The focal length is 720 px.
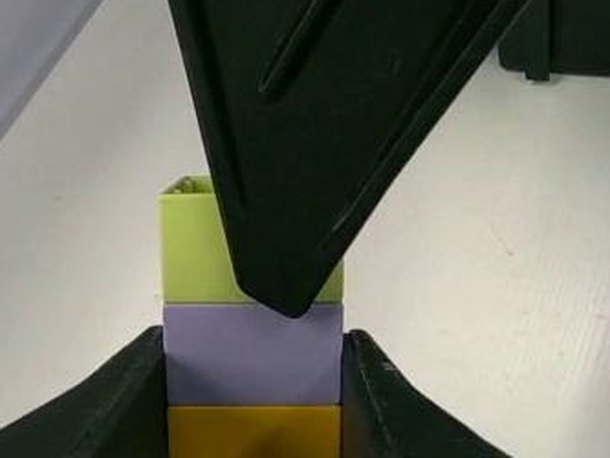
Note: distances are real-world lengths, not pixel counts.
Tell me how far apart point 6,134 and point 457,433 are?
0.56 metres

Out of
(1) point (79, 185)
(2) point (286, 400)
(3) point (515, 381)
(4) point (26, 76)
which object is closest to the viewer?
(2) point (286, 400)

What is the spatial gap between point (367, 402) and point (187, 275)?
0.136 feet

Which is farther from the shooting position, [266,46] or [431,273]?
[431,273]

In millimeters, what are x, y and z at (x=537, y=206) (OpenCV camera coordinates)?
(129, -12, 403)

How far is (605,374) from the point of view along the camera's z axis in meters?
0.34

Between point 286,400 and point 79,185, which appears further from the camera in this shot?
point 79,185

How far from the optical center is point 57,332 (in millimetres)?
451

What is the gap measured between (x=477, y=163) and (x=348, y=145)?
13.17 inches

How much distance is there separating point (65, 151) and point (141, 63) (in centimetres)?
9.4

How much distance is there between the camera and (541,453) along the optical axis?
333 mm

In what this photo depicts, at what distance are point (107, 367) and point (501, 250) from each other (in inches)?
12.24

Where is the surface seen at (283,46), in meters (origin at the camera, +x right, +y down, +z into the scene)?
(-0.003, -0.026, 0.103)

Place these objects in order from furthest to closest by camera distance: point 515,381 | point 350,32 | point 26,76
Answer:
point 26,76 → point 515,381 → point 350,32

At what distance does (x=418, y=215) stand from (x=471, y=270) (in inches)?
1.90

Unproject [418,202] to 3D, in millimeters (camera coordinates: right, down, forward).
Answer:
(67, -15, 426)

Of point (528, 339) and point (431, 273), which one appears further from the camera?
point (431, 273)

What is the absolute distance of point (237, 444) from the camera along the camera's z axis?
129 millimetres

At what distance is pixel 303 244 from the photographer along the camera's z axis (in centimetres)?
11.6

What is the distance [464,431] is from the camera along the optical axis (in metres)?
0.09

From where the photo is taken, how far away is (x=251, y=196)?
0.11 m

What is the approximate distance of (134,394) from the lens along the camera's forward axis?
105 mm

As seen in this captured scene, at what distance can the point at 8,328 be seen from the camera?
0.47 m
